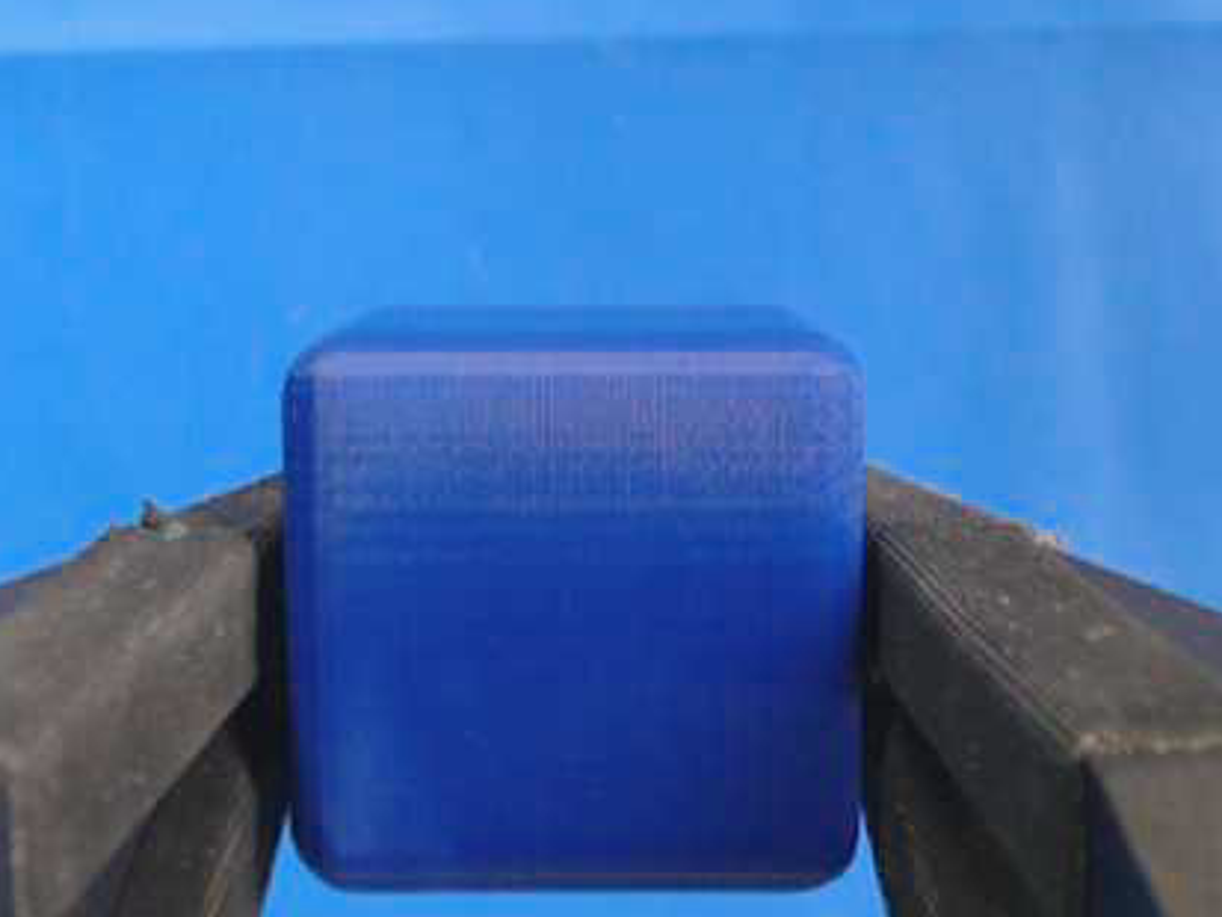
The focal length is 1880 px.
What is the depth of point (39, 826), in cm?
10.2
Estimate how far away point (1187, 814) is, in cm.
9.0
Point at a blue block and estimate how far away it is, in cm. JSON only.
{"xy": [575, 596], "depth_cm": 13.6}
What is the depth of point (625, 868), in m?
0.138
